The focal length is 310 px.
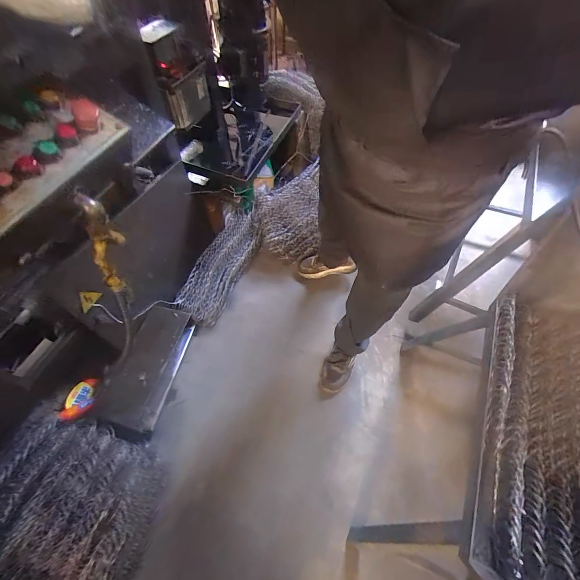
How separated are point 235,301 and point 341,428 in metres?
0.64

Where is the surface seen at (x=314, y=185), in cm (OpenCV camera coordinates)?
(10.7, -45.7, 136.7)

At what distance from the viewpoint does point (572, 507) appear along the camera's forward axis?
504 mm

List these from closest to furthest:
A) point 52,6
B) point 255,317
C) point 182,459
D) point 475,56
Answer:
1. point 475,56
2. point 52,6
3. point 182,459
4. point 255,317

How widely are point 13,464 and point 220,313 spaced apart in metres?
0.73

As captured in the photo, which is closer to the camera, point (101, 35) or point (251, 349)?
point (101, 35)

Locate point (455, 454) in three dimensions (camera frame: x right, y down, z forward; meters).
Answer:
(0.521, 0.518, 0.983)

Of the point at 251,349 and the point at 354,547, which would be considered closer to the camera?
the point at 354,547

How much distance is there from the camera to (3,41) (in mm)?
462

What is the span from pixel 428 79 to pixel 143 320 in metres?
1.09

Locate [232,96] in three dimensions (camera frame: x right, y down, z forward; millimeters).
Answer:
(-260, -877, 1412)

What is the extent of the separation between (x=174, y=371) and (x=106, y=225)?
66.7cm

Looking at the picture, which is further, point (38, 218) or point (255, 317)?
point (255, 317)

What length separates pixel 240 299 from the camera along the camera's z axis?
1.31m

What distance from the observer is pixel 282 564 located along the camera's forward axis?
3.060ft

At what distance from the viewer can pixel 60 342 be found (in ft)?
3.20

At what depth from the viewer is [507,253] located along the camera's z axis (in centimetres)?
94.5

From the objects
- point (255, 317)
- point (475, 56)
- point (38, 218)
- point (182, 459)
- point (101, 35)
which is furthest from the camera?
point (255, 317)

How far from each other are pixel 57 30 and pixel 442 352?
4.504 ft

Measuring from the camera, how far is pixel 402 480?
0.98m

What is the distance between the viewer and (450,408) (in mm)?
1062

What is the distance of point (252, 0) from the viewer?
1.16 meters

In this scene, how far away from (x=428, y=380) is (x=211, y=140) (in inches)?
53.00
